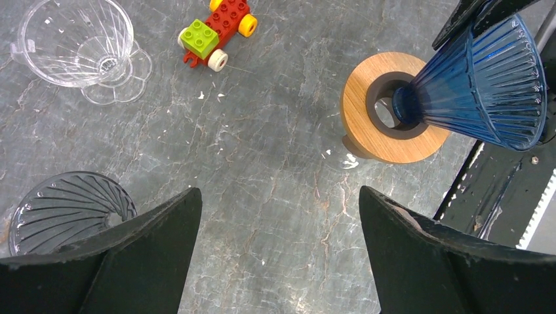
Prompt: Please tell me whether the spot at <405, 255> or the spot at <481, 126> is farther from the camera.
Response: the spot at <481, 126>

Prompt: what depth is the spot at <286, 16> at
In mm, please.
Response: ~401 millimeters

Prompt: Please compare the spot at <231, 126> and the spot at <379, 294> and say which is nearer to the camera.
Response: the spot at <379, 294>

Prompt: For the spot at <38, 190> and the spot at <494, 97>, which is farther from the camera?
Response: the spot at <38, 190>

